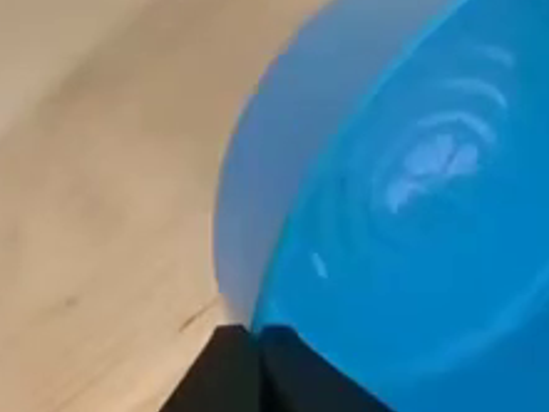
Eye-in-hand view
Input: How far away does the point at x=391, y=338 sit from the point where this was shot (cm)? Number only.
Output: 18.2
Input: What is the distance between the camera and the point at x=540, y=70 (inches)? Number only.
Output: 6.5
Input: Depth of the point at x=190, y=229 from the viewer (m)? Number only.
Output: 0.238
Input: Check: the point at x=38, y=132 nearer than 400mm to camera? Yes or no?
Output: Yes
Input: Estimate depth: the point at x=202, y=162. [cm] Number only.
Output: 23.2
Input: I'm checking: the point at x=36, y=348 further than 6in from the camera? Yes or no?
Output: Yes
